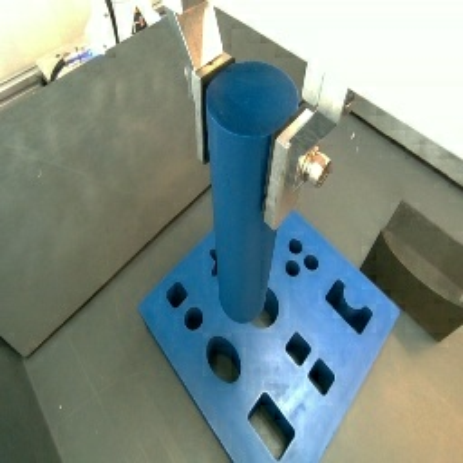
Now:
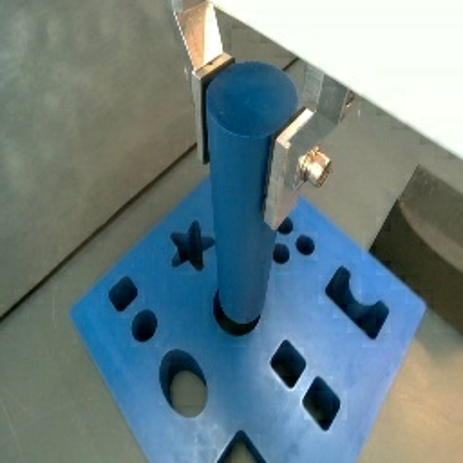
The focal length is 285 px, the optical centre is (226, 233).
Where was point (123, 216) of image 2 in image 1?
[166, 232]
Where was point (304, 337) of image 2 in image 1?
[310, 330]
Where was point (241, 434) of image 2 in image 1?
[265, 395]
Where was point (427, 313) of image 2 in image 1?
[402, 316]
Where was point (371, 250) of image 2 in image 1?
[360, 269]
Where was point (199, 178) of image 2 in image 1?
hidden
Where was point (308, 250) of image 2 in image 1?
[313, 267]
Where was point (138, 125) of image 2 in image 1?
[179, 160]
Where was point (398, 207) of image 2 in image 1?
[382, 236]
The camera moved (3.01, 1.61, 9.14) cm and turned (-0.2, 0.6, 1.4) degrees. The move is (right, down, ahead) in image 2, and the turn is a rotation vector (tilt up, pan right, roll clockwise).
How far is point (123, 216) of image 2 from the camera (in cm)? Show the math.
Same point in image 1: (166, 232)
Lens distortion: small
Corrected for the turn = (166, 232) rotated by (0.2, -0.6, -1.4) degrees = (163, 233)
Parallax in x = 163 − 123 = 40 px
Pixels from centre = 163 − 226 = -63 px
Depth = (focal length × move right − pixels from centre × move ahead) ÷ parallax = (285 × 3.01 − (-63) × 9.14) ÷ 40 = (857.85 − (-575.82)) ÷ 40 = 1433.67 ÷ 40 = 35.8 cm
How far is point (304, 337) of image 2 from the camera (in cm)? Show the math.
Same point in image 1: (310, 330)
Lens distortion: small, but non-square pixels can throw off triangulation
Estimated depth ≈ 23.5 cm
